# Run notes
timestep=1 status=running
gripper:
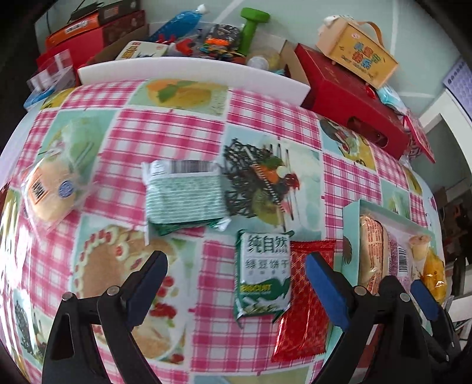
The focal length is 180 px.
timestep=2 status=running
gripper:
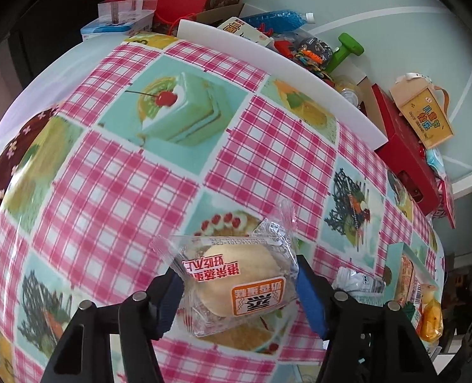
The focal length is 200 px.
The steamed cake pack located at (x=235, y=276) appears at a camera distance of 90 millimetres.
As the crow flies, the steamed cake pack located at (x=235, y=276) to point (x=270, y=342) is 107 millimetres.
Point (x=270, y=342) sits 134 millimetres from the camera.
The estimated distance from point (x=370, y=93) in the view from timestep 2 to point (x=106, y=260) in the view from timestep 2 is 613 millimetres.
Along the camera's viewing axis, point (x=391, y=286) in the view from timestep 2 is 178 millimetres out.
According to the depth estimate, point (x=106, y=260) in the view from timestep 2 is 119 millimetres from the camera.
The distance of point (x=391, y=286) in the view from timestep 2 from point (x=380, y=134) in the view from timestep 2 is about 255 millimetres.
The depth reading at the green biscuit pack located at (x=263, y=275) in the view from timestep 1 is 127 millimetres.
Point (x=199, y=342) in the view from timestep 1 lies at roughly 117 millimetres from the camera.
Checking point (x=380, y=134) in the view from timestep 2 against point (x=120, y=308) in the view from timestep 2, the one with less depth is point (x=120, y=308) in the view from timestep 2.
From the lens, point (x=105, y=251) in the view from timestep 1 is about 127 millimetres away.
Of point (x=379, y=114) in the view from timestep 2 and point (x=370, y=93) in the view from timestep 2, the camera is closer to point (x=379, y=114) in the view from timestep 2.
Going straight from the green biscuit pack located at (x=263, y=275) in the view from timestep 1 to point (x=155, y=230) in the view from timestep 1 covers 90 millimetres.
